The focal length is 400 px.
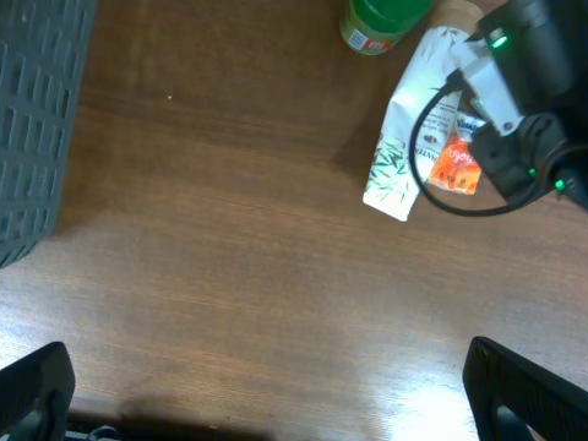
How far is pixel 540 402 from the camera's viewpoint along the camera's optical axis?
72mm

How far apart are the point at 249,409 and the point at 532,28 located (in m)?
0.411

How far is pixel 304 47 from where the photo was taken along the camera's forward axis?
41.6 centimetres

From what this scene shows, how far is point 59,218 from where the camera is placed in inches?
15.71

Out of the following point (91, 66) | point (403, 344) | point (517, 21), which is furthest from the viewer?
point (403, 344)

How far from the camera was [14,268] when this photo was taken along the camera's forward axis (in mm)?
395

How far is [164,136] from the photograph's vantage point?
1.330 ft

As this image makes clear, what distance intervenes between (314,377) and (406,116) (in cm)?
28.9

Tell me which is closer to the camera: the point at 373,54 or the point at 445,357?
the point at 373,54

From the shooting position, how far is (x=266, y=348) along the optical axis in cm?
42.6

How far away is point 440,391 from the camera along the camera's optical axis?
1.465ft

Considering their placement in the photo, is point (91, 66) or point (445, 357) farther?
point (445, 357)

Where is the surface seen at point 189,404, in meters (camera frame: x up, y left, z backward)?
(-0.199, 0.113, -0.420)

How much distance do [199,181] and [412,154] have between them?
0.214 meters

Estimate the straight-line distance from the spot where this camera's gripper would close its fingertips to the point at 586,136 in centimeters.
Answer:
20.4

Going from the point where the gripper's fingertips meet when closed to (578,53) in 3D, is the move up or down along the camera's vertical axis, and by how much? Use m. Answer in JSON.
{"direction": "up", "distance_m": 0.112}

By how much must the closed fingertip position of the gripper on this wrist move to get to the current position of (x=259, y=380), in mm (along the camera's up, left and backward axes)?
(-139, 32, -332)

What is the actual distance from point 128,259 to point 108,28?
0.781 feet

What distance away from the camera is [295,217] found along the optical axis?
42.2 cm

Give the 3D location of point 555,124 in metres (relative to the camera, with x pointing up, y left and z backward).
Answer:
(0.053, -0.144, -0.226)

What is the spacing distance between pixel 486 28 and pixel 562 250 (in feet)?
1.098

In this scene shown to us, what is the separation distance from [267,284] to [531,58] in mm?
302

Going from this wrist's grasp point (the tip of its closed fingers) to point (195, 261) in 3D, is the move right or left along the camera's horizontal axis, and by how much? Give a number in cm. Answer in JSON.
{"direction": "left", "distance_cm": 9.8}

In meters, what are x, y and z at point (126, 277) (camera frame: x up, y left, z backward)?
(-0.060, 0.176, -0.408)

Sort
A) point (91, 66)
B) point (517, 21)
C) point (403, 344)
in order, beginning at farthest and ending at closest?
point (403, 344), point (91, 66), point (517, 21)

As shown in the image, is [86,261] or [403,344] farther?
[403,344]

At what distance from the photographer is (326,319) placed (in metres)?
0.430
